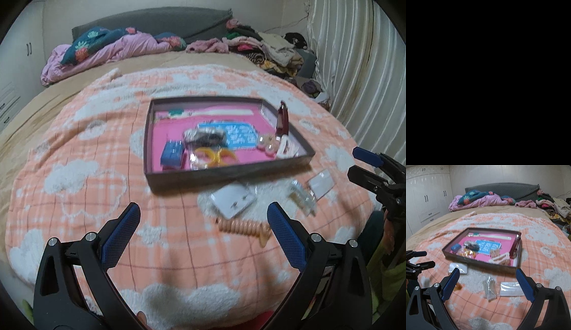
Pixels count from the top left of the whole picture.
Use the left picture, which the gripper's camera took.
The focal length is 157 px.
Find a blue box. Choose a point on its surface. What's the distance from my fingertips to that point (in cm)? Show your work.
Where the fingertips would meet: at (202, 202), depth ~ 13.1 cm
Blue box: at (172, 152), depth ~ 22.8 cm
Ahead = object depth - fingertip depth = 22.8 - 13.1 = 9.7 cm
Right of the fingertips ~ -4.5 cm
Down from the fingertips ~ -4.8 cm
Straight-line distance = sqrt(ahead**2 + right**2 + down**2) = sqrt(9.7**2 + (-4.5)**2 + (-4.8)**2) = 11.7 cm
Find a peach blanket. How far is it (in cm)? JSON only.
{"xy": [89, 157], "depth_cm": 24.5}
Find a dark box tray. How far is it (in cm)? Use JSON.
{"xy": [228, 171], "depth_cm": 21.3}
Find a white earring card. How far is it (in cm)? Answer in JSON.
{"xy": [232, 199], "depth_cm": 20.0}
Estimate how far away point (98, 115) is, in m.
0.307
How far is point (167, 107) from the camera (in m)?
0.354
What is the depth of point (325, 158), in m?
0.291
